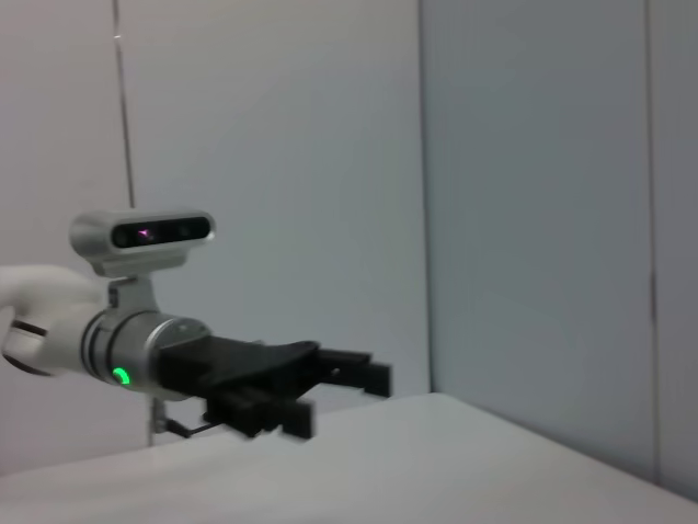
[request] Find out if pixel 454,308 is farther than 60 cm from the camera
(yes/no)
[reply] Yes
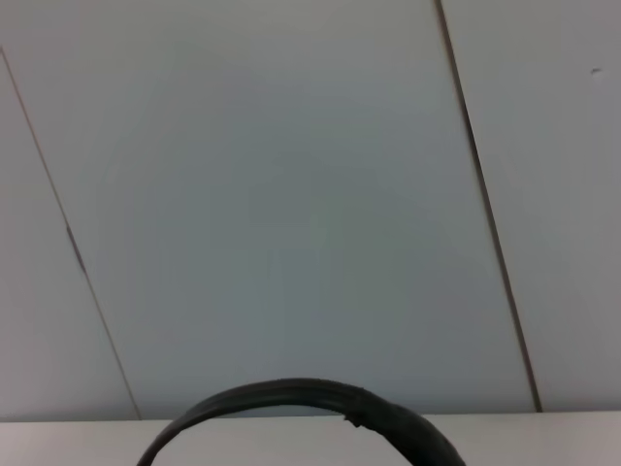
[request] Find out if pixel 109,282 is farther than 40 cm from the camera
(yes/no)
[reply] Yes
